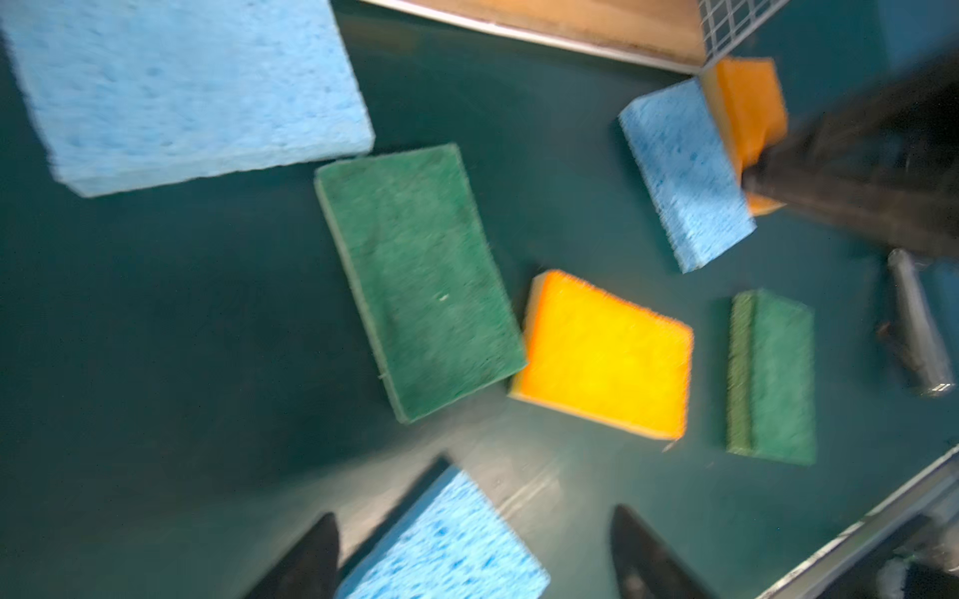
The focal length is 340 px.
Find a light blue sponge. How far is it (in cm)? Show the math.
Pixel: (667, 123)
Edge pixels: (655, 92), (720, 254)
Size in pixels = sqrt((720 - 655)**2 + (254 - 92)**2) = 175 px
Real size ~ 11.8 cm
Depth = focal length * real size / size in pixels = 340 * 11.8 / 175 = 22.9 cm
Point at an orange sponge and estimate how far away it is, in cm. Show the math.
Pixel: (607, 371)
Edge pixels: (590, 419), (625, 301)
Size in pixels = sqrt((625 - 590)**2 + (419 - 301)**2) = 123 px
Real size ~ 6.8 cm
Depth = focal length * real size / size in pixels = 340 * 6.8 / 123 = 18.8 cm
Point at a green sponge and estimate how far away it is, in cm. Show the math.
Pixel: (397, 204)
Edge pixels: (354, 298), (489, 253)
Size in pixels = sqrt((489 - 354)**2 + (298 - 253)**2) = 142 px
Real size ~ 6.8 cm
Depth = focal length * real size / size in pixels = 340 * 6.8 / 142 = 16.3 cm
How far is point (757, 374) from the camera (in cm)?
24.4
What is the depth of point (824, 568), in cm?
28.1
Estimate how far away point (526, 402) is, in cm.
19.4
